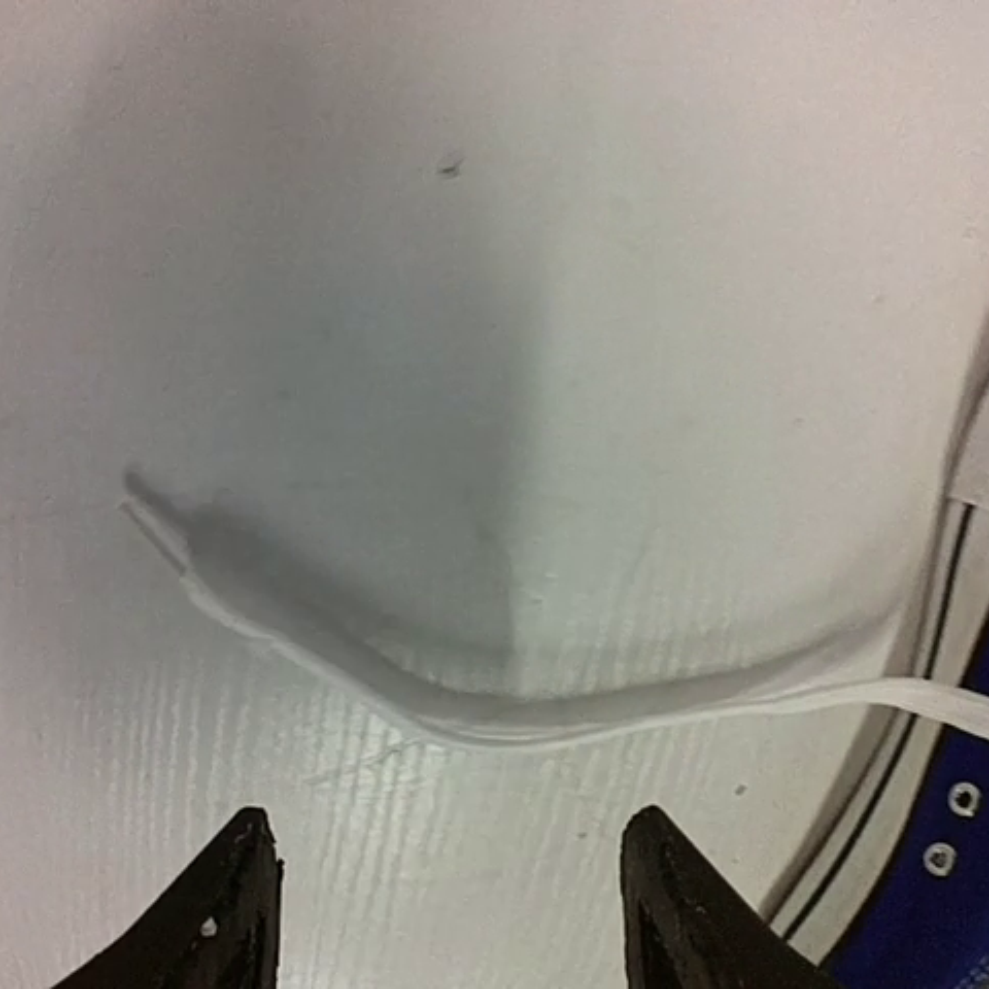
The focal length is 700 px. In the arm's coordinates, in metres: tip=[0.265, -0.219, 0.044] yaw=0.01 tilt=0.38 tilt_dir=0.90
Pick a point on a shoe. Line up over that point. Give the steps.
Shoe: at (959, 849)
Where the gripper would land: (404, 699)
Error right in the picture: about 0.143 m
Error up in the picture: about -0.057 m
Picture right, in the arm's axes = (cos(yaw), sin(yaw)) = (cos(0.01), sin(0.01)) = (1.000, 0.010)
Picture up, in the arm's axes = (-sin(yaw), cos(yaw)) = (-0.010, 1.000)
Move = error right * picture right + error up * picture up = 0.143 * (1.000, 0.010) + (-0.057) * (-0.010, 1.000) = (0.144, -0.056) m
Target = tip + move = (0.265, -0.219) + (0.144, -0.056) = (0.409, -0.275) m
Length of the move = sqrt(0.144^2 + (-0.056)^2) = 0.155 m
Already lined up (within 0.02 m)? 0.155 >= 0.02, so no
